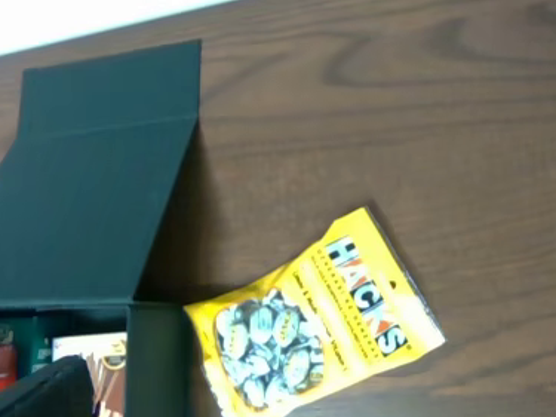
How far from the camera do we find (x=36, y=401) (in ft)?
0.27

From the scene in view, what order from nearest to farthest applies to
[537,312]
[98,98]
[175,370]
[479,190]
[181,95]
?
[537,312] → [479,190] → [175,370] → [181,95] → [98,98]

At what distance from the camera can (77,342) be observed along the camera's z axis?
1.313 feet

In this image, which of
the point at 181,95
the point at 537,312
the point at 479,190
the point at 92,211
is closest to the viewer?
the point at 537,312

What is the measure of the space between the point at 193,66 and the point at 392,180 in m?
0.21

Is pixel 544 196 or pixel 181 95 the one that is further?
pixel 181 95

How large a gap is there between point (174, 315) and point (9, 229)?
161 millimetres

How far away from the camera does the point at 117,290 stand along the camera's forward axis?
0.34 metres

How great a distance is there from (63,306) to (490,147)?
33.1 cm

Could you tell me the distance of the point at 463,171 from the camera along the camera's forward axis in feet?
1.16

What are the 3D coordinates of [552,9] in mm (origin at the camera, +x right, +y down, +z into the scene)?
(212, -154, 355)

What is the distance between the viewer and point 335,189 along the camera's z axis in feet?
1.26

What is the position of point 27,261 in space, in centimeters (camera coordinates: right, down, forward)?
(-19.1, 4.1, 38.4)

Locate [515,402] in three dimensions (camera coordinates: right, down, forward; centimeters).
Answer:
(16.1, 13.2, 31.0)

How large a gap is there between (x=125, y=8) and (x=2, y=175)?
197 mm

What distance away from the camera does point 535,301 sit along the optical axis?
1.045ft

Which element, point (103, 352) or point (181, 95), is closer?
point (103, 352)

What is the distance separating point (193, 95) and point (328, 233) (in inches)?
7.40

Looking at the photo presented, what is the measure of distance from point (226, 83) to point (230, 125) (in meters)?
0.04

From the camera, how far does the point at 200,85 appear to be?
44.6cm

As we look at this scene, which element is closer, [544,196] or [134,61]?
[544,196]

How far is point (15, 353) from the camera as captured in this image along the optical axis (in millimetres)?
388

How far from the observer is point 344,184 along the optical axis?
0.38m
